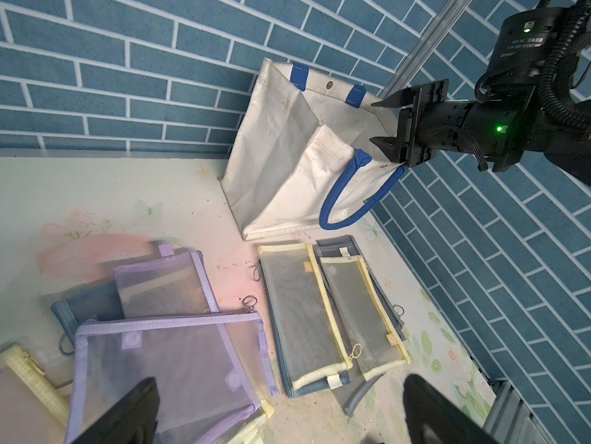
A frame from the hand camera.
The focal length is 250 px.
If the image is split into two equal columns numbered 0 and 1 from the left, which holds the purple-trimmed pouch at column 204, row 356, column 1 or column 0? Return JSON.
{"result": "column 0"}
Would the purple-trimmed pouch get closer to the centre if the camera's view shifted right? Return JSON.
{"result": "no"}
